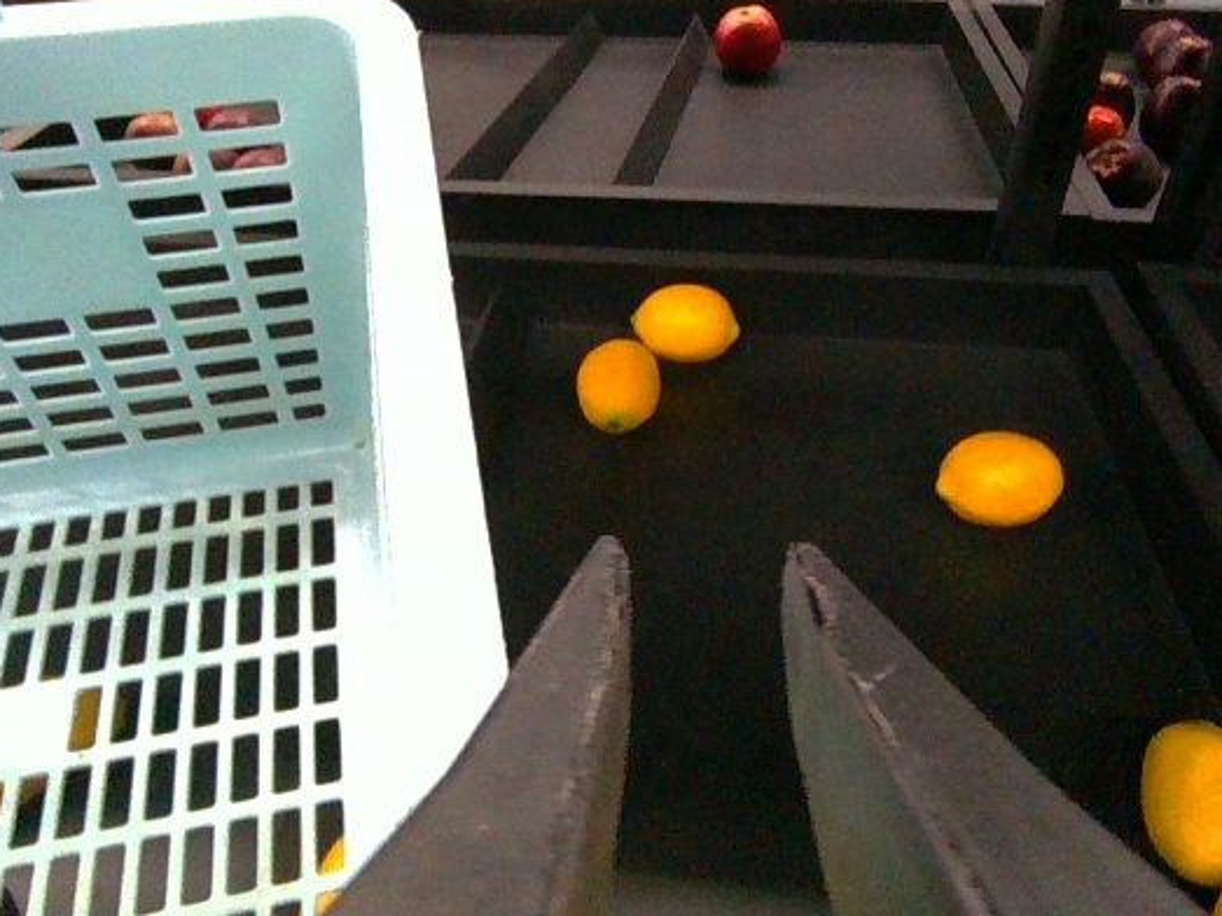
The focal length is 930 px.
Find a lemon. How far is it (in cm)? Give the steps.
Pixel: (998, 477)
Opposite edges: (935, 480), (1064, 480)
Size in pixels = 1064 - 935 = 129 px
True size ≈ 8.8 cm
Depth = focal length * true size / size in pixels = 930 * 8.8 / 129 = 63.4 cm
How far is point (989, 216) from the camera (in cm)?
88.1
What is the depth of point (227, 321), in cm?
33.2
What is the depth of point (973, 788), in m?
0.065
